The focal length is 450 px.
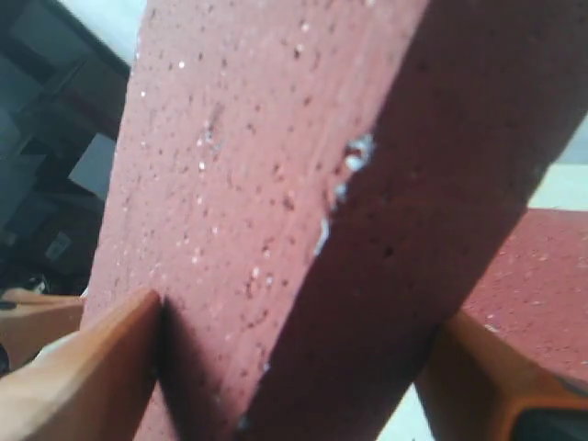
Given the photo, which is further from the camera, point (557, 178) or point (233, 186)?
point (557, 178)

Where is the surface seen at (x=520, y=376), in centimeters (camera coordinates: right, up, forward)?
(3.9, -3.0, 7.8)

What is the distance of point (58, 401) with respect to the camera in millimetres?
68

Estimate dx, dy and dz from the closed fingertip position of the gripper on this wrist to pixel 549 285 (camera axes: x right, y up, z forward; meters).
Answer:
(0.171, -0.024, 0.184)

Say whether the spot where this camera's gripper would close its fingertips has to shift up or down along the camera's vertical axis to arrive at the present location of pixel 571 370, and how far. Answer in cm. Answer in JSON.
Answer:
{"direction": "down", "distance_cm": 6.7}

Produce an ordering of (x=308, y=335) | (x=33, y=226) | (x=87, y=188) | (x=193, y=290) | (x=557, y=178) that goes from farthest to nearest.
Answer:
(x=33, y=226), (x=87, y=188), (x=557, y=178), (x=193, y=290), (x=308, y=335)

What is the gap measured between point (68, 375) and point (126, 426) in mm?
30

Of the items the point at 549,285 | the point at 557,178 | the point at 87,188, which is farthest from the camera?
the point at 87,188

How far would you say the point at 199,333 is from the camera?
97mm

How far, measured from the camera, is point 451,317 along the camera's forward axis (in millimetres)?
98

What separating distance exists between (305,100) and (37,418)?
0.201ft

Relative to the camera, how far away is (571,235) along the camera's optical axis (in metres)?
0.316

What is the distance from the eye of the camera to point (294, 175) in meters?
0.077

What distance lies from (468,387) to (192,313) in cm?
5.8

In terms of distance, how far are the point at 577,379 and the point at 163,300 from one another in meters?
0.252

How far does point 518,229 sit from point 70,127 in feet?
5.841

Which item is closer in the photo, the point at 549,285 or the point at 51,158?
the point at 549,285

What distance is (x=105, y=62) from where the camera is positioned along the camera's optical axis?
5.602 ft

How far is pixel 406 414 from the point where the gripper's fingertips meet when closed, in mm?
250

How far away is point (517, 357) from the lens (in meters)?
0.085

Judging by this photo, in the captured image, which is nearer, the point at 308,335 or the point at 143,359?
the point at 308,335

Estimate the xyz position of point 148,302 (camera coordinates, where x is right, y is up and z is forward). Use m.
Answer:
(-0.034, -0.023, 0.105)

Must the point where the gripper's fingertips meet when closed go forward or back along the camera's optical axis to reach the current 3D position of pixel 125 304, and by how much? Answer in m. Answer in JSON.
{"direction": "back", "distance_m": 0.019}

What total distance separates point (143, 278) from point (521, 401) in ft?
0.303

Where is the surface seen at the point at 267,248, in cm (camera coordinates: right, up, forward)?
(-0.5, -0.8, 8.1)

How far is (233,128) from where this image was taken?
0.309ft

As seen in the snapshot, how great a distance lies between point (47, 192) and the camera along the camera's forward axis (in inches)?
73.19
